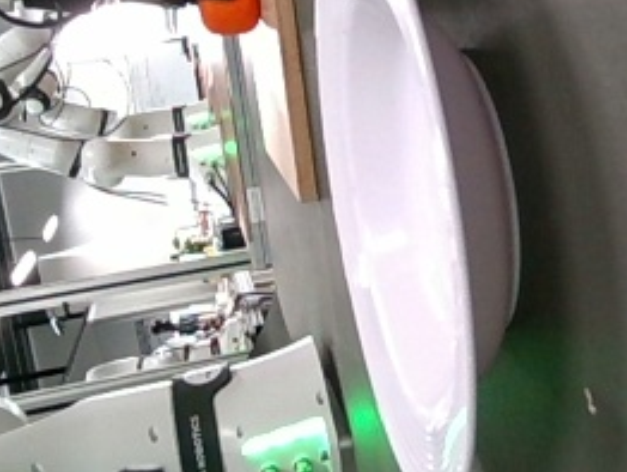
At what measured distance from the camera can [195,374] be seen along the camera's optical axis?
3.011ft

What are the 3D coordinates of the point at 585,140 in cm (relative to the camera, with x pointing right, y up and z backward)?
(6.8, 2.4, -22.6)

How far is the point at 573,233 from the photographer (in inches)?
9.59

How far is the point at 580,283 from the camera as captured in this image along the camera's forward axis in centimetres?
24.5

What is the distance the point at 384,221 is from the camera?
0.400m

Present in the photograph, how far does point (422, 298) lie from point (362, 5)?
4.58 inches

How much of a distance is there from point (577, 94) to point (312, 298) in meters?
0.748

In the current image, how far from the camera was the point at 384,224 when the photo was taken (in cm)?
40.0

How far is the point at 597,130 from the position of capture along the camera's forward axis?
0.719ft

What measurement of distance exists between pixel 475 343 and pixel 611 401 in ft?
0.135

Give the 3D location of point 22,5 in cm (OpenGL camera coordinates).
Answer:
(-21.7, 17.5, -73.9)

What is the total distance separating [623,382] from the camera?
22.8cm

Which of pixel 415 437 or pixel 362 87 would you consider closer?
pixel 415 437

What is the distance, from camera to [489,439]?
1.195 ft

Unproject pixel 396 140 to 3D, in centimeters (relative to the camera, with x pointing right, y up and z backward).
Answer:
(3.4, 3.9, -38.0)

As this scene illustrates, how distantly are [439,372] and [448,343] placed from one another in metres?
0.011

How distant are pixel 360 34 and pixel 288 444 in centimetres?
58.2

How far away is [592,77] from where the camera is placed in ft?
0.708

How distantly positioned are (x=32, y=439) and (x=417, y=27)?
729mm
